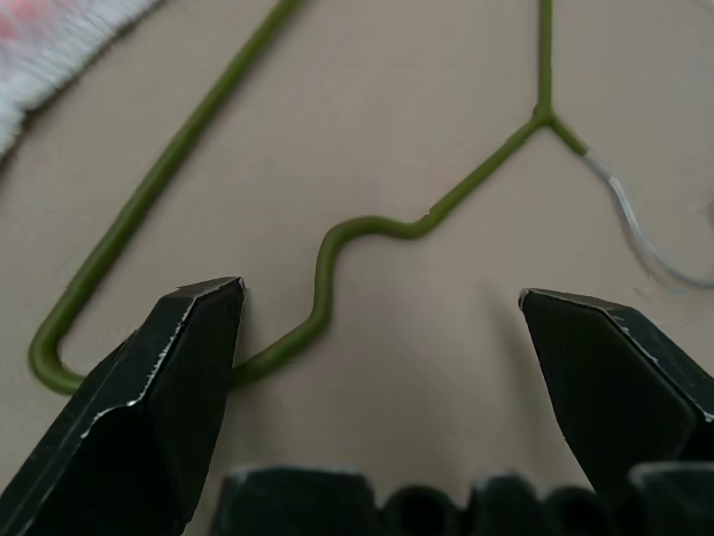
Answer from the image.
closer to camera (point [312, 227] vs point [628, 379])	Point [628, 379].
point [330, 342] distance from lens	10.9 cm.
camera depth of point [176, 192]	11.0 cm.
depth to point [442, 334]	12.0 cm.
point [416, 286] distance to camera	12.2 cm.
